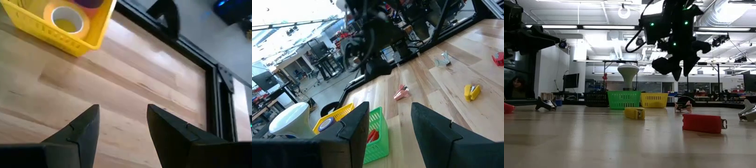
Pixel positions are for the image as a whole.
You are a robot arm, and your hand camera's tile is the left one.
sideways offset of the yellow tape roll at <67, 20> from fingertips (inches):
2.9 left
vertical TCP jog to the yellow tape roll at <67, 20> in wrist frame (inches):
2.6 up
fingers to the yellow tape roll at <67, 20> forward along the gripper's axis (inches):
5.5
